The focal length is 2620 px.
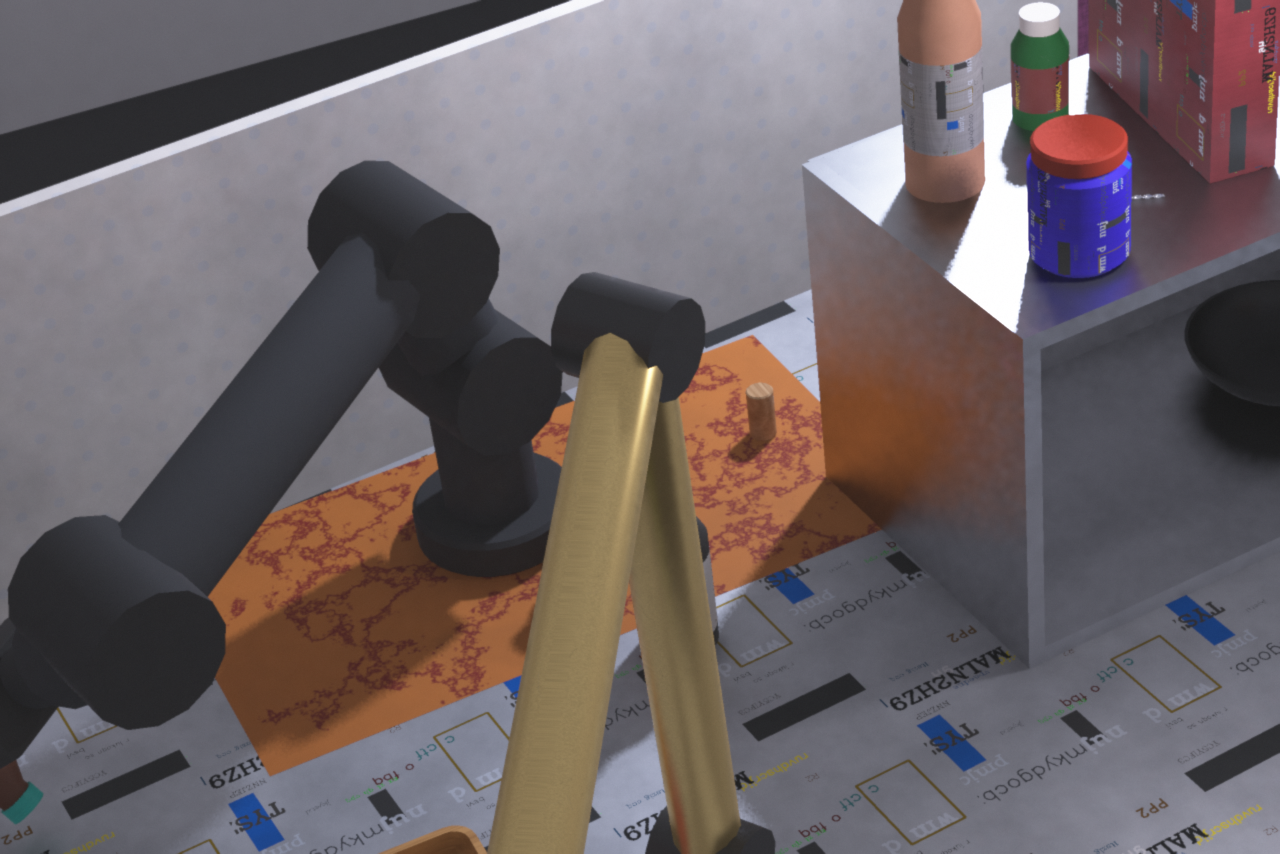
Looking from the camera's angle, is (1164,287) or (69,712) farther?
(69,712)

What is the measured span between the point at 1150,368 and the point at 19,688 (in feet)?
3.261

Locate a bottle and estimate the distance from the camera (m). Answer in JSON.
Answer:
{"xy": [1039, 67], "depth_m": 1.967}

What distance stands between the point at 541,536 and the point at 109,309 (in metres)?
0.557

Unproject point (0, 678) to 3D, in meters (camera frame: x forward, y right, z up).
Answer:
(1.781, -0.436, -0.171)

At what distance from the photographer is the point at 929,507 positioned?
2.015m

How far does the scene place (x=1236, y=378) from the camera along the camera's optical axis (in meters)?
2.193

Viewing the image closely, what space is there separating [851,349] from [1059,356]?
0.280m

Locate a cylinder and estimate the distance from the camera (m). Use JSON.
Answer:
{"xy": [761, 411], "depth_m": 2.202}

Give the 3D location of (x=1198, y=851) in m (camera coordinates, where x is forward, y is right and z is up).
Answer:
(1.797, 0.384, -0.292)

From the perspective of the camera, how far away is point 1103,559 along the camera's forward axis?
203.1 cm

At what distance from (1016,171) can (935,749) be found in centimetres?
43.4

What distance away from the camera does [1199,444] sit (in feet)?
7.001

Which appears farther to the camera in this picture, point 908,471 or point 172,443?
point 172,443

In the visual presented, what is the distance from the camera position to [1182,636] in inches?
77.68

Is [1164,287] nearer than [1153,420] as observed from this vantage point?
Yes

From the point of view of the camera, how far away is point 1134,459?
6.978 ft

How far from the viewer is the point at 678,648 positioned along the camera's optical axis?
5.153 ft

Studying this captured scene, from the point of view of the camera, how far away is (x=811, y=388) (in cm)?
227.6
